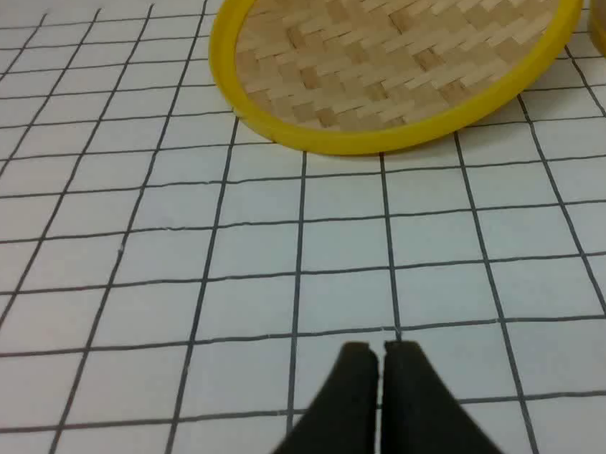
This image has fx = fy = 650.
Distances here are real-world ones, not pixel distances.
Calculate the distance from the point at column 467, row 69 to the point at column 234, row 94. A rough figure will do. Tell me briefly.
approx 0.15m
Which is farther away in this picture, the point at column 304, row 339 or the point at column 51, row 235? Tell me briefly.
The point at column 51, row 235 sits farther back.
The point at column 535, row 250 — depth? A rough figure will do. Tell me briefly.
Roughly 0.31m from the viewpoint.
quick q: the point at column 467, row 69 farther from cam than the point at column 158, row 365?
yep
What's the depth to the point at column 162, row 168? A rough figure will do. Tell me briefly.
I'd estimate 0.40m.
